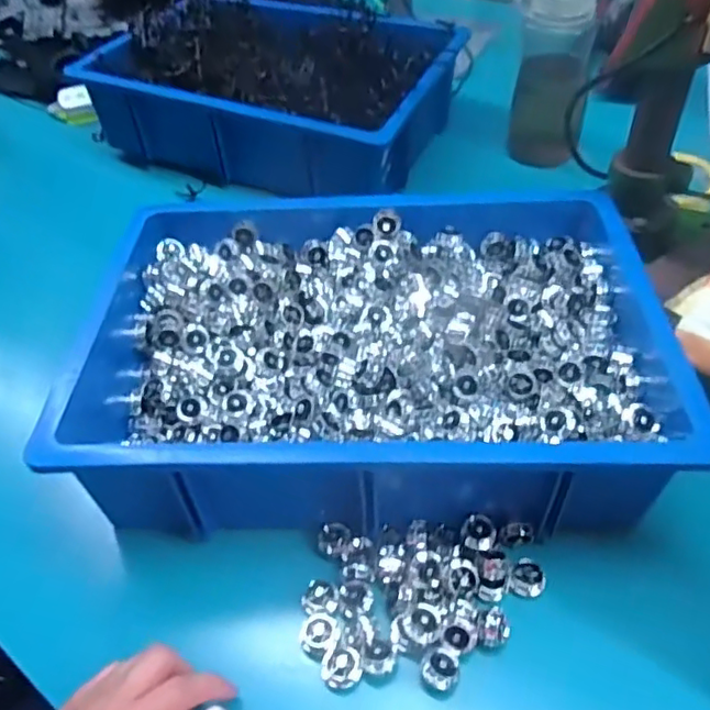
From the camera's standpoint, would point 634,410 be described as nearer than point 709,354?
Yes

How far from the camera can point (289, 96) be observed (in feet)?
2.61

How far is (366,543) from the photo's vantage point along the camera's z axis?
0.47 metres

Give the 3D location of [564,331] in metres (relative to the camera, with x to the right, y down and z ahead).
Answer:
(0.176, -0.019, 0.551)

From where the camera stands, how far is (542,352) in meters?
0.56

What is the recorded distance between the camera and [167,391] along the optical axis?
550mm

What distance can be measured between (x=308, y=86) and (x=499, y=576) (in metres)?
0.61

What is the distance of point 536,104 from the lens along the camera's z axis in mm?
869

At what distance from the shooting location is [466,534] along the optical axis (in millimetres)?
464

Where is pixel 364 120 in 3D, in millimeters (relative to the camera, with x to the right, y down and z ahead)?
(11, -276, 782)

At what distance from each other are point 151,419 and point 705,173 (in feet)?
2.33

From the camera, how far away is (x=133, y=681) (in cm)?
38.1

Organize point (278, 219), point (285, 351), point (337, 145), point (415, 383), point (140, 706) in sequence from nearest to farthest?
point (140, 706), point (415, 383), point (285, 351), point (278, 219), point (337, 145)

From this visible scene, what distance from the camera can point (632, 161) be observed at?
2.141 feet

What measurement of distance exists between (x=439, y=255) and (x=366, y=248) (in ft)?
0.23

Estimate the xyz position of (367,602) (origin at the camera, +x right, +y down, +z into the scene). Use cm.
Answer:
(0.9, 17.0, 43.9)

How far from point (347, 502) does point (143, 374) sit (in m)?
0.22

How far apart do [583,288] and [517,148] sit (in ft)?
1.27

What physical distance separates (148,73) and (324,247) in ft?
1.62

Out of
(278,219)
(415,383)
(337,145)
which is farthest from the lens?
(337,145)

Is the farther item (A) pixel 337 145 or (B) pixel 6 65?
(B) pixel 6 65

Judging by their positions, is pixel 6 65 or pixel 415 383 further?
pixel 6 65

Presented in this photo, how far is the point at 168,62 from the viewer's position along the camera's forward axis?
2.805 feet
